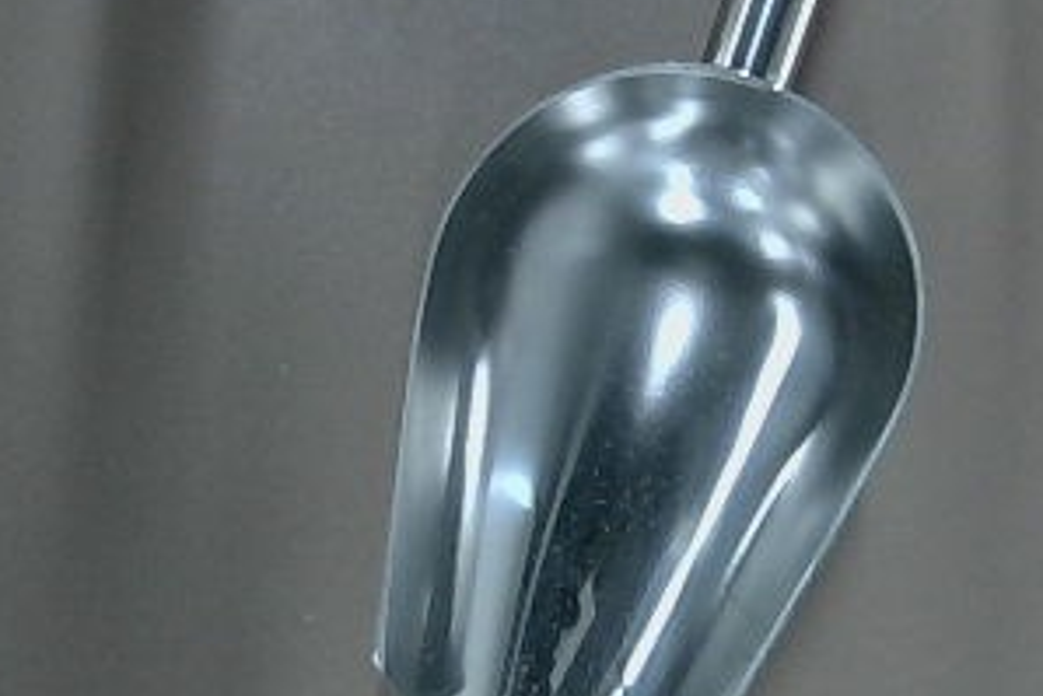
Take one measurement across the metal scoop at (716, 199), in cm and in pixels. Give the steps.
Physical size ≈ 8.3 cm
Edge pixels: (536, 109), (921, 301)
Size in pixels = sqrt((921 - 536)^2 + (301 - 109)^2) = 430 px
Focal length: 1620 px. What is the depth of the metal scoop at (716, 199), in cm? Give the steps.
Distance from the camera = focal length * physical size / size in pixels = 1620 * 8.3 / 430 = 31.3 cm
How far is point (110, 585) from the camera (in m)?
0.35
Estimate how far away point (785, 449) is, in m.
0.32
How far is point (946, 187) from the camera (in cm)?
36.2
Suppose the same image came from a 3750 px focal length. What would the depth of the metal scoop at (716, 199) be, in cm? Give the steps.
Distance from the camera = focal length * physical size / size in pixels = 3750 * 8.3 / 430 = 72.4 cm
